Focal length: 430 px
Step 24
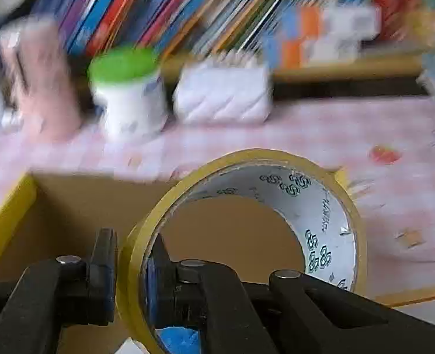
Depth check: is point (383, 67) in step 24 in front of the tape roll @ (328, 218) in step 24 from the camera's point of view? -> Nope
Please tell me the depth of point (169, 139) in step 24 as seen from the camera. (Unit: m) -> Approx. 0.569 metres
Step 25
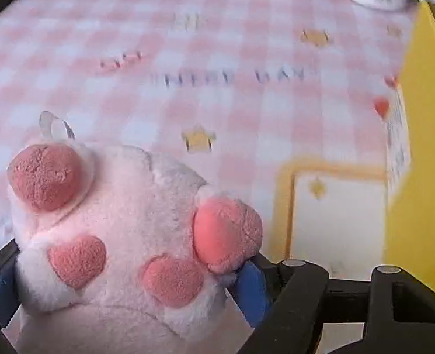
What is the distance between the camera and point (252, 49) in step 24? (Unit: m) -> Approx. 0.663 metres
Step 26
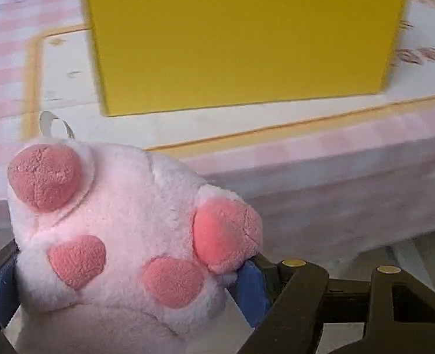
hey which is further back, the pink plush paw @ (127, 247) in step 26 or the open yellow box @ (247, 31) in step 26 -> The open yellow box
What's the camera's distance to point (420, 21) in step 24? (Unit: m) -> Approx. 0.681 metres
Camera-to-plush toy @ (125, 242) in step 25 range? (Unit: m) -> Approx. 0.106 metres
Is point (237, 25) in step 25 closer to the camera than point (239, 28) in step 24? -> Yep
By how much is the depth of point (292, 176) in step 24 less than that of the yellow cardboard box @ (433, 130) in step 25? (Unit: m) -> 0.083 metres
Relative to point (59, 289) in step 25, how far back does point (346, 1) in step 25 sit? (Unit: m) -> Approx. 0.414 metres
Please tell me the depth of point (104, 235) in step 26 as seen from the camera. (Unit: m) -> Approx. 0.104 metres
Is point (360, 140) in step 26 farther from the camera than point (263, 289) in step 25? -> Yep
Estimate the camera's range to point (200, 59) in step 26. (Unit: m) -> Approx. 0.307 metres
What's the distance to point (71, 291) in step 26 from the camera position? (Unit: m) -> Approx. 0.098 metres
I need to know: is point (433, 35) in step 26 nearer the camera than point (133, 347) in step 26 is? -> Nope
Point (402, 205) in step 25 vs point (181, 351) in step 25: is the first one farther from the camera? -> Yep
